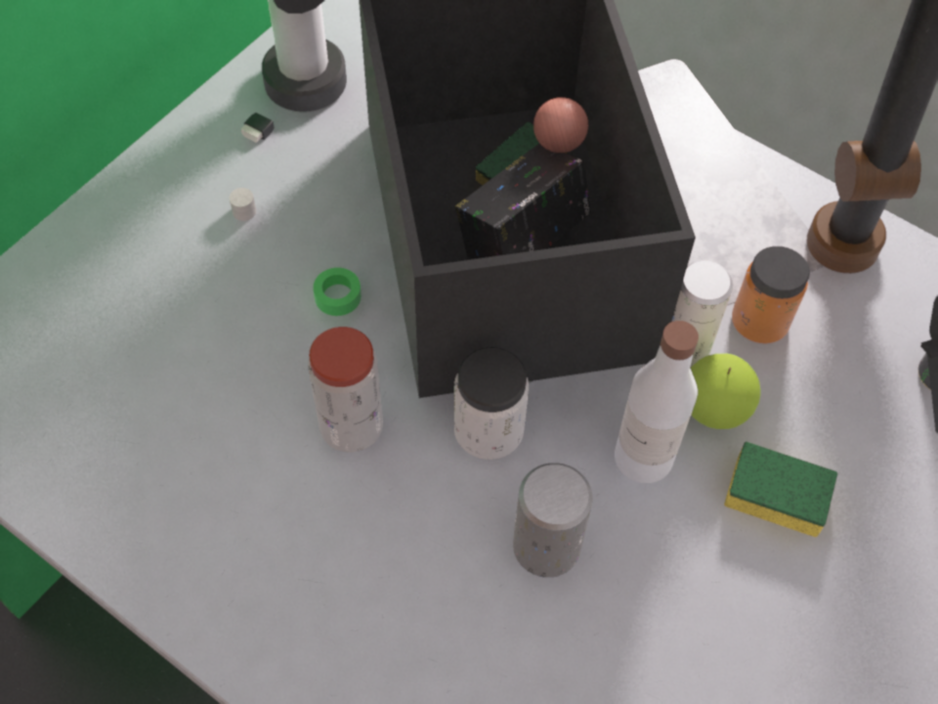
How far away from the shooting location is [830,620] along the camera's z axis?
1.15 meters

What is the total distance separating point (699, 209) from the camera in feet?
4.62

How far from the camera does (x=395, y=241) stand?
127.9 centimetres

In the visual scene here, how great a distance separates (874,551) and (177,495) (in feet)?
2.25

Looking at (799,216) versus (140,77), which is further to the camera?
(140,77)

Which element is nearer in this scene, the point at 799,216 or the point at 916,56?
the point at 916,56

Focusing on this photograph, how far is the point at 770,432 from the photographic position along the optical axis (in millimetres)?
1258

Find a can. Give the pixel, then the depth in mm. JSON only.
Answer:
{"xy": [551, 519], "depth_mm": 1071}

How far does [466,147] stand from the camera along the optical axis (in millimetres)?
1447

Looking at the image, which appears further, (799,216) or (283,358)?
(799,216)

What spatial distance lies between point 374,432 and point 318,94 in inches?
18.03

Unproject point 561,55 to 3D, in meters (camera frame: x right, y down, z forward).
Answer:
(0.107, -0.342, 1.409)

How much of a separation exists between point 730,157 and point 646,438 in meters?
0.46

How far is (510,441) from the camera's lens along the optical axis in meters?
1.21

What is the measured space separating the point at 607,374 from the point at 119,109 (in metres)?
0.71

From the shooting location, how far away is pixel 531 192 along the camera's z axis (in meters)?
1.26

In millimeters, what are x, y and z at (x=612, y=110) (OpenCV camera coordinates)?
(153, -258, 1305)

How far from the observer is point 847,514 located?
1211mm

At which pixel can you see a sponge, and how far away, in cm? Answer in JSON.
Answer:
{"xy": [781, 489], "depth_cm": 118.9}
